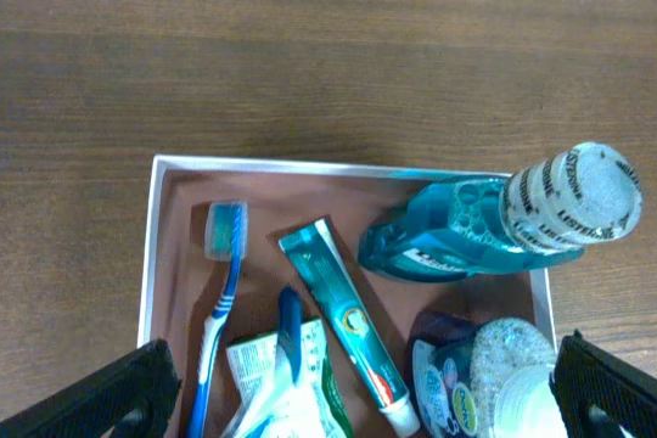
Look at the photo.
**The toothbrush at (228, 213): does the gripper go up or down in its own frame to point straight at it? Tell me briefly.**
Move down.

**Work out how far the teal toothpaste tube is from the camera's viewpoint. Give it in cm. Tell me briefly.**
Estimated at 25.9 cm.

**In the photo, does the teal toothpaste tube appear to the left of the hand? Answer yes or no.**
Yes.

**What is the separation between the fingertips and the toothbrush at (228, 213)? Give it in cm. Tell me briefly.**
The fingertips are 18.0 cm from the toothbrush at (228, 213).

